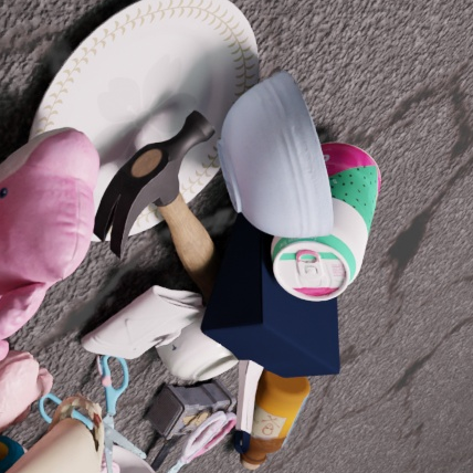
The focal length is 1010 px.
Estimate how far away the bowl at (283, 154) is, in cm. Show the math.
Edges: (276, 71), (318, 237)
Real size ≈ 15.2 cm
Size in the image = √((318 − 276)² + (237 − 71)²) = 171 px
Depth = focal length × real size / size in the image = 1010 × 15.2 / 171 = 89.8 cm
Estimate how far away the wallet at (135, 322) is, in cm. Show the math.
Edges: (102, 355), (190, 291)
Real size ≈ 11.0 cm
Size in the image = √((190 − 102)² + (355 − 291)²) = 109 px
Depth = focal length × real size / size in the image = 1010 × 11.0 / 109 = 101.9 cm
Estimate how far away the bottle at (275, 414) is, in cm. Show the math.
Edges: (275, 374), (253, 469)
Real size ≈ 13.0 cm
Size in the image = √((275 − 253)² + (469 − 374)²) = 98 px
Depth = focal length × real size / size in the image = 1010 × 13.0 / 98 = 134.0 cm
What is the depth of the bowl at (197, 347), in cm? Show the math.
Edges: (172, 376), (219, 343)
Real size ≈ 6.3 cm
Size in the image = √((219 − 172)² + (376 − 343)²) = 57 px
Depth = focal length × real size / size in the image = 1010 × 6.3 / 57 = 111.6 cm
